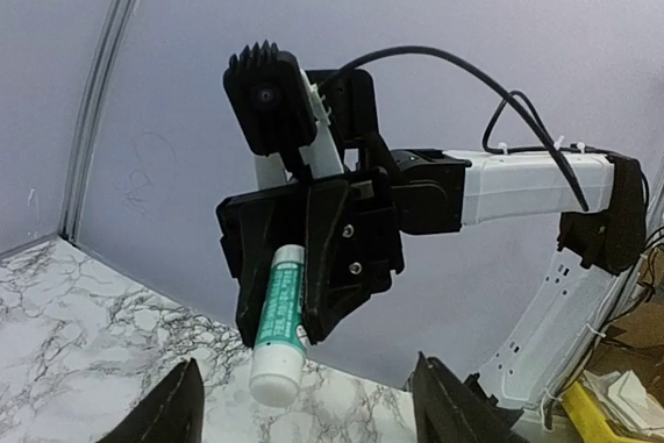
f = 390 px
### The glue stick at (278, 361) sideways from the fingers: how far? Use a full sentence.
The left/right gap between the gripper fingers and the glue stick measures 10 millimeters to the left.

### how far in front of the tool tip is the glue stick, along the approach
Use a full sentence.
Depth-wise, along the approach, the glue stick lies in front of the fingers by 20 millimeters.

